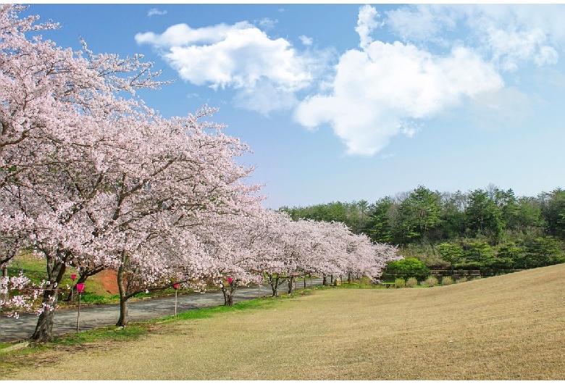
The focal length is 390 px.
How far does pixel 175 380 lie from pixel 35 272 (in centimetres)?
2669

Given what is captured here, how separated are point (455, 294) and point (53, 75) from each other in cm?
2016

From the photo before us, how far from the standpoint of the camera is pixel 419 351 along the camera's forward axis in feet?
23.6

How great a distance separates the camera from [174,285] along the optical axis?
510 inches

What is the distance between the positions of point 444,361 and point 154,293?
29208mm

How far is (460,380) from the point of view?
18.2 ft

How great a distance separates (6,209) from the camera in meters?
9.72

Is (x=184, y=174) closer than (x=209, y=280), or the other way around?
(x=184, y=174)

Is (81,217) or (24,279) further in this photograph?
(81,217)

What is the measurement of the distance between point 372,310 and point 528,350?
1201 centimetres

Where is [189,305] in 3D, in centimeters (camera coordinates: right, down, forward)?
(-605, 737, 2528)

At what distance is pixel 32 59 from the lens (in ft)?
28.8

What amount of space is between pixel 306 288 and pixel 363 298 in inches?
446

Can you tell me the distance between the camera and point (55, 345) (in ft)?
35.9

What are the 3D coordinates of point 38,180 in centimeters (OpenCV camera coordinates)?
(-654, -32, 1040)

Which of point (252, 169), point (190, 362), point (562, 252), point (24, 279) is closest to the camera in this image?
point (24, 279)

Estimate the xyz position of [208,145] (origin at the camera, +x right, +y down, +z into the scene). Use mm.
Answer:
(-2175, -1361, 11508)

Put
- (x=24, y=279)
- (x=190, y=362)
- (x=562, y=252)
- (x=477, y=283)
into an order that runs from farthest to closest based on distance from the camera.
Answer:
1. (x=562, y=252)
2. (x=477, y=283)
3. (x=190, y=362)
4. (x=24, y=279)

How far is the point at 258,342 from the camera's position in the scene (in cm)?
1105

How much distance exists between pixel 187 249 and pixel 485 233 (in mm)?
46547

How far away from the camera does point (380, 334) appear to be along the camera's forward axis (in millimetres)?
9734

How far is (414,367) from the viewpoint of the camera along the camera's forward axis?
6270mm

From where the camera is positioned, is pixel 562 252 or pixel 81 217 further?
pixel 562 252
